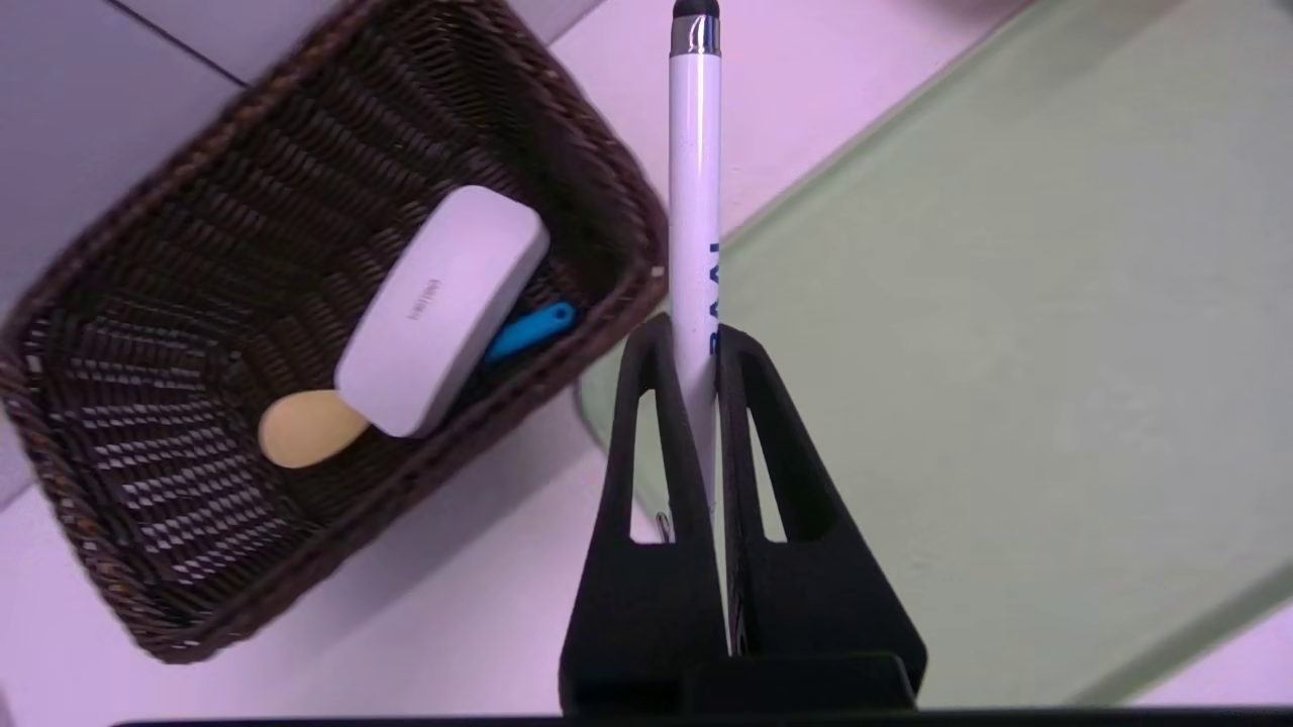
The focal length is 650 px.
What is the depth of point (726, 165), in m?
0.351
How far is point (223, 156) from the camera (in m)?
0.299
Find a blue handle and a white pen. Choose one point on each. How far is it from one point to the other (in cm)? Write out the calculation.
Blue handle: at (550, 321), depth ≈ 33.5 cm
White pen: at (693, 48), depth ≈ 8.9 cm
Offset in the image plane ≈ 5.9 cm
Depth offset = 33.5 − 8.9 = 24.6 cm
Straight-line distance = √(offset in the image plane² + depth offset²) = √(5.9² + 24.6²) = 25.3 cm
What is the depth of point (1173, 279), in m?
0.289
